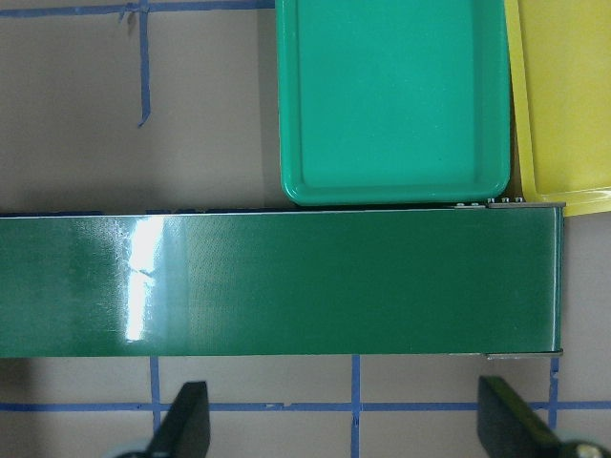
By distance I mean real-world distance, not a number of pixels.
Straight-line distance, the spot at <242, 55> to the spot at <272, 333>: 31.8 centimetres.
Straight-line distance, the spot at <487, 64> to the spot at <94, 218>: 45.9 centimetres.
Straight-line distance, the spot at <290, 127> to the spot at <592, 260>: 38.6 centimetres.
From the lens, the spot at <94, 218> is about 46.7 centimetres away.
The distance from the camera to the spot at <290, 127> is 50.1 centimetres.
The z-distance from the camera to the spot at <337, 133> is 51.5 centimetres.
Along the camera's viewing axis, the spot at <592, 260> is 52.1 centimetres out.
